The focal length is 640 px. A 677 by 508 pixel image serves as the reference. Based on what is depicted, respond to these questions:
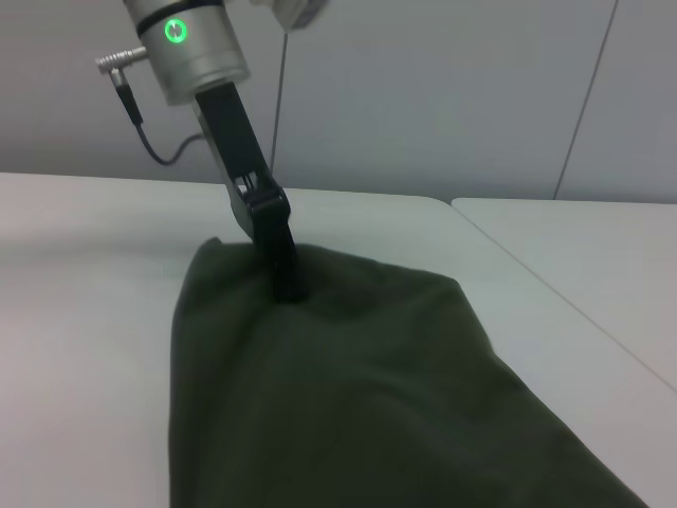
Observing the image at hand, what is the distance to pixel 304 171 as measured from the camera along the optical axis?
803 millimetres

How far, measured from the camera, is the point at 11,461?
0.317 metres

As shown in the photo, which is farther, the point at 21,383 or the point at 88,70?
the point at 88,70

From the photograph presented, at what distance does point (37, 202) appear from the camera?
592 mm

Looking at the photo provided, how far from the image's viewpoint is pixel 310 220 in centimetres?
67.1

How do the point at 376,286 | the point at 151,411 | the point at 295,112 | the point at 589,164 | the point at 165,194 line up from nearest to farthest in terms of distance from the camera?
the point at 151,411 → the point at 376,286 → the point at 165,194 → the point at 295,112 → the point at 589,164

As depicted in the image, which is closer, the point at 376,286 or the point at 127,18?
the point at 376,286

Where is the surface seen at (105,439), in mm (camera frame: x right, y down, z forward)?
(-126, 97, 341)

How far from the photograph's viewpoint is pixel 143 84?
703mm

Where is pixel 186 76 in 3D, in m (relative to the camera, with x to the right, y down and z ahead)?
(-0.097, -0.110, 0.397)

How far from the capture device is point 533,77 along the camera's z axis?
32.29 inches

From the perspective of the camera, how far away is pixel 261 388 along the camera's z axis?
36.9cm

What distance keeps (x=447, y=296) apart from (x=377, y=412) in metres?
0.181

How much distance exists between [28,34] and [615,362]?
2.049 ft

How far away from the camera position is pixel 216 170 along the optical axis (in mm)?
765

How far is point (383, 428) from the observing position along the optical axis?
0.349 meters

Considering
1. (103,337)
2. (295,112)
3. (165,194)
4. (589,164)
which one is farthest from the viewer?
(589,164)

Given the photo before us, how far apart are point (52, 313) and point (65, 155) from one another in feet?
1.073

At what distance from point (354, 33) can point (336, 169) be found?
0.539 ft

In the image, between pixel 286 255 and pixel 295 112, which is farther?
pixel 295 112

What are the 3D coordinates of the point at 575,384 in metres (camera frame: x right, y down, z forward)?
(0.166, 0.093, 0.465)

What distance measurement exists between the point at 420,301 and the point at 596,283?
0.224 meters

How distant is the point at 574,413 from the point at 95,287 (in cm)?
35.1
